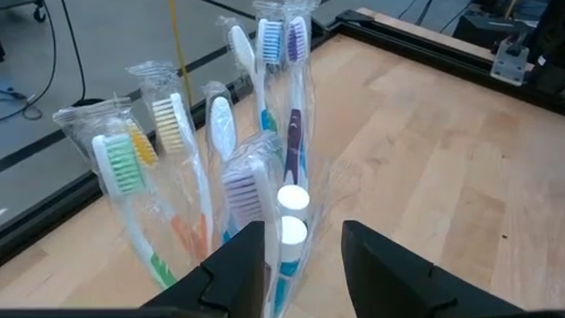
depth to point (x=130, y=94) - 75in
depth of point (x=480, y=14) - 122in
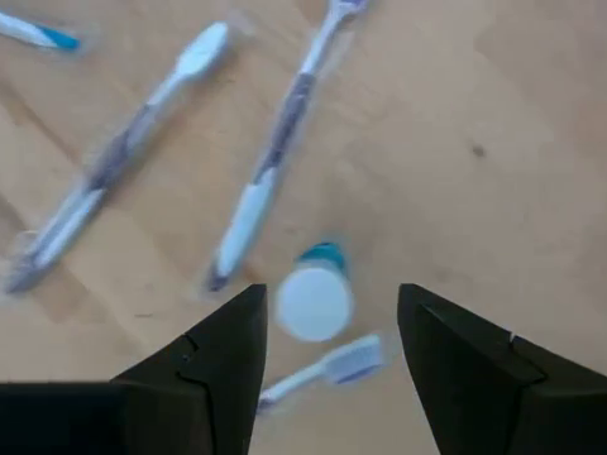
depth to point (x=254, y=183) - 9in
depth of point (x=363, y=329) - 9in
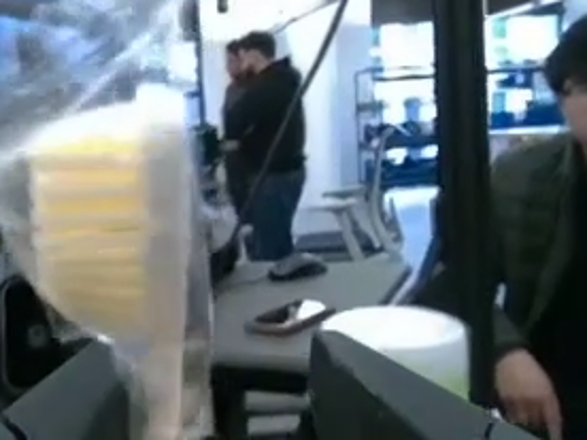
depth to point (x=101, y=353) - 4in
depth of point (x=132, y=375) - 3in
